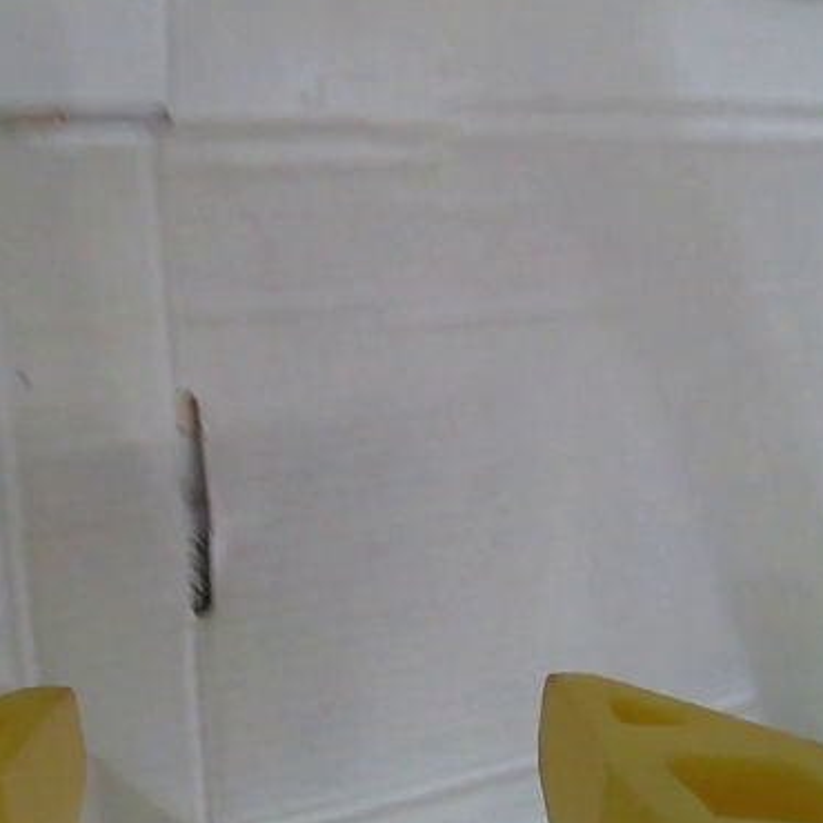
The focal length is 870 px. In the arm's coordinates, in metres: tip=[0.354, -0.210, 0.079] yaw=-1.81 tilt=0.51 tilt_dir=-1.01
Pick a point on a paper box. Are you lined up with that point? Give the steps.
Paper box: pixel (546, 296)
Spot straight below the gripper: (171, 569)
Error right in the picture ≈ 0.077 m
Error up in the picture ≈ 0.048 m
Picture right, in the arm's axes = (cos(yaw), sin(yaw)) = (cos(-1.81), sin(-1.81)) = (-0.237, -0.972)
Picture up, in the arm's axes = (-sin(yaw), cos(yaw)) = (0.972, -0.237)
Move = error right × picture right + error up × picture up = 0.077 × (-0.237, -0.972) + 0.048 × (0.972, -0.237) = (0.028, -0.086) m
New position = tip + move = (0.354, -0.210) + (0.028, -0.086) = (0.382, -0.296) m
Distance to move = √(0.028² + (-0.086)²) = 0.090 m
Lined up (within 0.02 m)? 0.090 ≥ 0.02, so no
